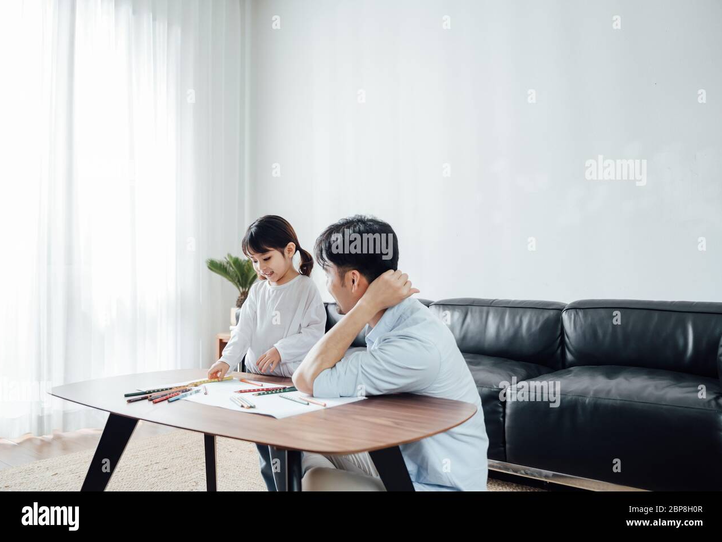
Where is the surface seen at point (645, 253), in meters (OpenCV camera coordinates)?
(1.48, -0.09, 2.87)

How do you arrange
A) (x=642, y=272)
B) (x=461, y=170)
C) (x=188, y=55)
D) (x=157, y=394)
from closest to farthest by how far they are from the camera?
(x=157, y=394) < (x=642, y=272) < (x=461, y=170) < (x=188, y=55)

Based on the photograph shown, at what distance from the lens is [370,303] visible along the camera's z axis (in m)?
1.33

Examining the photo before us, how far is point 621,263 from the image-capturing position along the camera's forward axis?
2946 millimetres

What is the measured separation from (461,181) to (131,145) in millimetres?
2233

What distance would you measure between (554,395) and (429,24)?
2.64 m

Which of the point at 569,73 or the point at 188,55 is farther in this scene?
the point at 188,55

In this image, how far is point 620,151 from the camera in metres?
2.95

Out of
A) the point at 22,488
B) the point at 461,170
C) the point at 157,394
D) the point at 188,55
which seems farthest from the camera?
the point at 188,55

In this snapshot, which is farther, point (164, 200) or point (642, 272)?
point (164, 200)

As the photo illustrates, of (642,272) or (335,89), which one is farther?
(335,89)

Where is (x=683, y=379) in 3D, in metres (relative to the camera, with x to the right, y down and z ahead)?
(1.27, 0.43, 2.18)

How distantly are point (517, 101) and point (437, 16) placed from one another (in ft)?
2.86

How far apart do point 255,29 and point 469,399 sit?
4.41 m

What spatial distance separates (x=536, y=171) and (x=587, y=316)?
3.15ft

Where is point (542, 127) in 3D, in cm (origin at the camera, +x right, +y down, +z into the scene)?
(106, -83, 321)

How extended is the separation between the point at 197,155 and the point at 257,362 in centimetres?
281

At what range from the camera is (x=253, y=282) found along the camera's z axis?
416 centimetres

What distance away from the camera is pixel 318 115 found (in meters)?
4.34

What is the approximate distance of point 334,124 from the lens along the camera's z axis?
423 centimetres

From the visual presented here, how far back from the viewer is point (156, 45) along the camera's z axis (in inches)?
156

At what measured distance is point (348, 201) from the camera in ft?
13.6

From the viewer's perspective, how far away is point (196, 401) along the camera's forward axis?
53.2 inches
